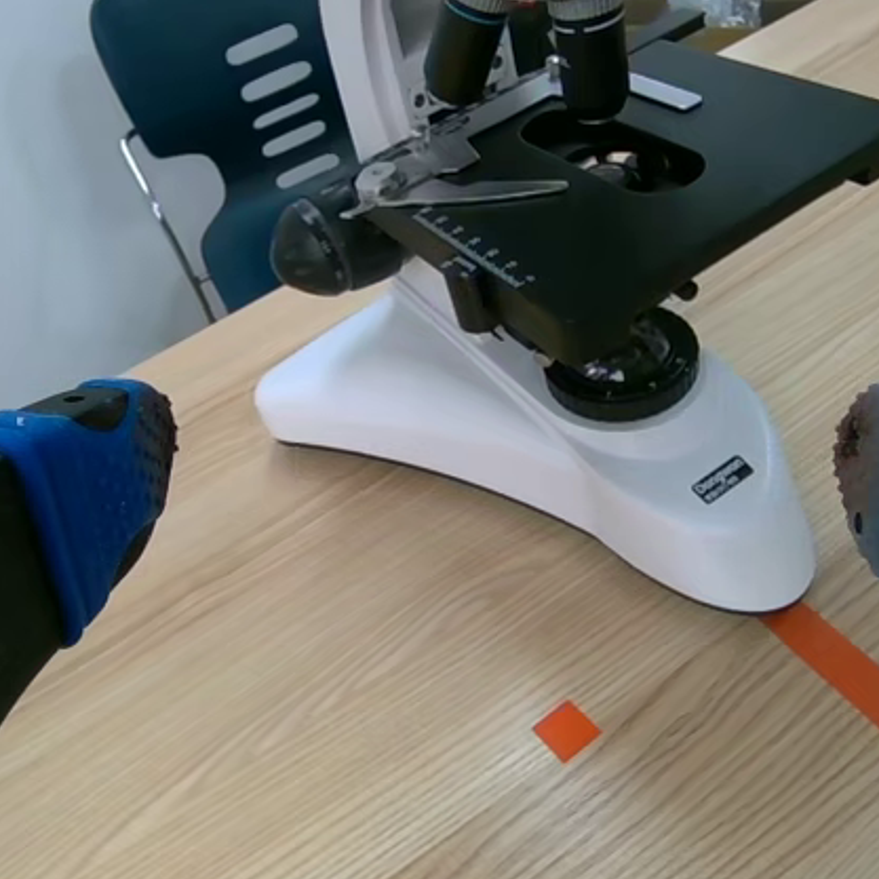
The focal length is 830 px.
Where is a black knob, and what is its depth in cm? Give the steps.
Location: (325, 256)
Edges: (290, 205), (362, 288)
Size in pixels = √((362 − 290)² + (288 − 205)²) = 110 px
Physical size ≈ 4.8 cm
Distance = focal length × physical size ÷ size in pixels = 830 × 4.8 ÷ 110 = 36.2 cm
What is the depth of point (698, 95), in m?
0.290
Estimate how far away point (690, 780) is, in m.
0.303
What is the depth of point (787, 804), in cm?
29.0
